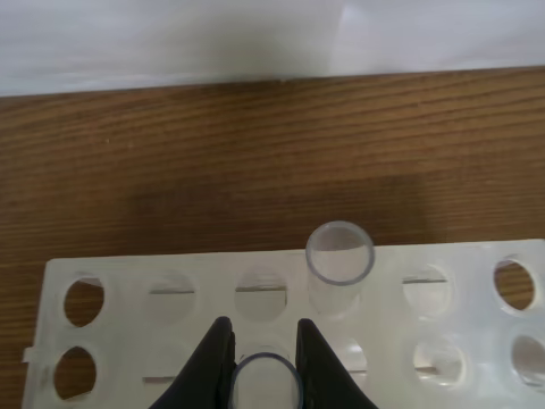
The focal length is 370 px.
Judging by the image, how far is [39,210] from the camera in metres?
0.23

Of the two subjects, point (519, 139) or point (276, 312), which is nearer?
point (276, 312)

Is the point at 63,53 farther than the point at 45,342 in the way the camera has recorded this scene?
Yes

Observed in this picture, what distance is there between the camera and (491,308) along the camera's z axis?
12.4 centimetres

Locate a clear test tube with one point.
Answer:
(266, 378)

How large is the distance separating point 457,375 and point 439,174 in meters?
0.15

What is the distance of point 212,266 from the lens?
12.6cm

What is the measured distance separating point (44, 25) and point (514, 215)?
0.31 meters

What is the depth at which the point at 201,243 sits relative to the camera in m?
0.23

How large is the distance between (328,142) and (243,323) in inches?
6.22

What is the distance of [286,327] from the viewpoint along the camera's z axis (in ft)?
0.40

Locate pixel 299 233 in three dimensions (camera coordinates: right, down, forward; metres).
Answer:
(0.016, 0.018, 0.228)

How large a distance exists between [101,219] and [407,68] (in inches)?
9.19

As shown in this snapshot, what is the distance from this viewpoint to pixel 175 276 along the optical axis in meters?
0.13

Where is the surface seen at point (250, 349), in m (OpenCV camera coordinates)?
(-0.007, 0.047, 0.119)

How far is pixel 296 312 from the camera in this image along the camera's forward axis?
123mm

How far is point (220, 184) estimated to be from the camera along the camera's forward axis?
239mm

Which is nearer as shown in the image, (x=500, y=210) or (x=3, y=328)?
(x=3, y=328)
